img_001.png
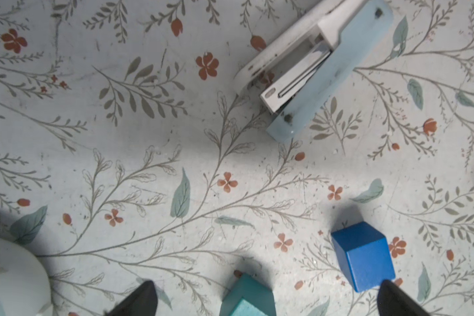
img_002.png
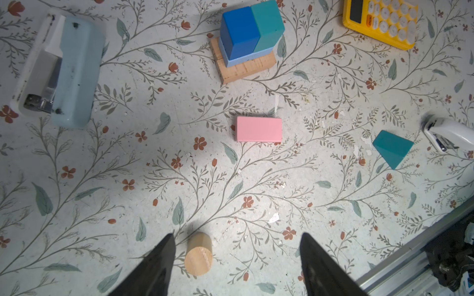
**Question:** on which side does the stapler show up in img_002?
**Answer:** Left

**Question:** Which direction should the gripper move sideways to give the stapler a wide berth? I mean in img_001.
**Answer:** Left

